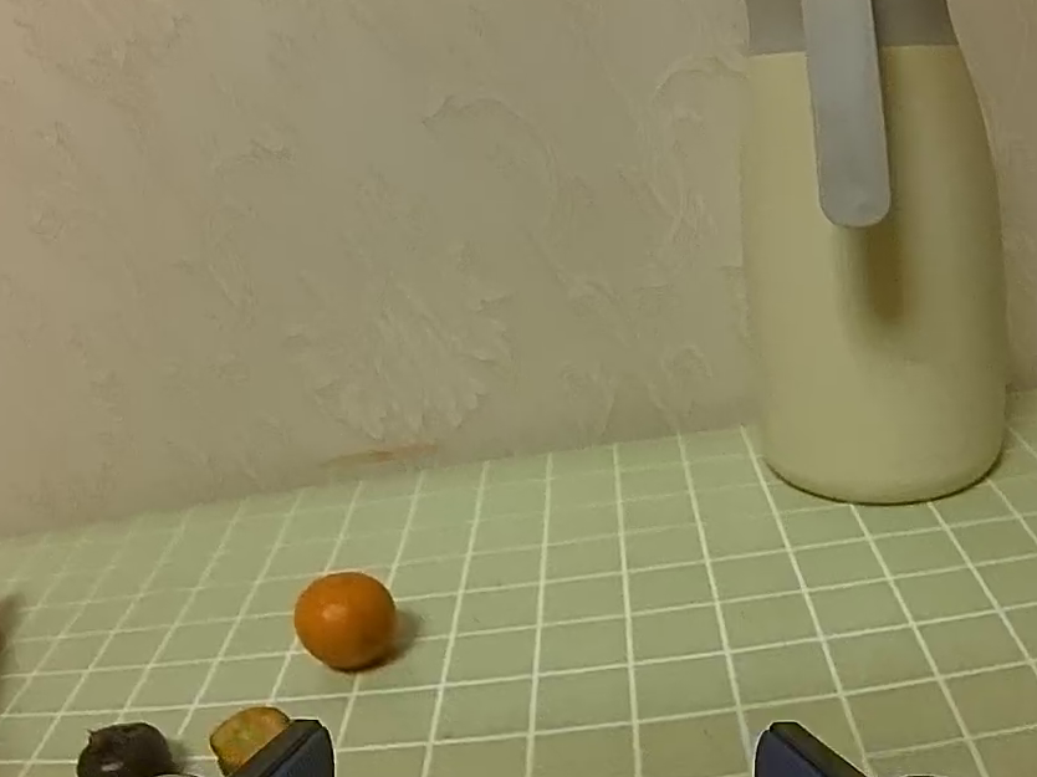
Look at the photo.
Before the grasp: does the orange at 342,618 fit within a 3 centimeters grip aperture?
no
Checking: how far is the orange at 342,618 from my camera right now?
37.2 centimeters
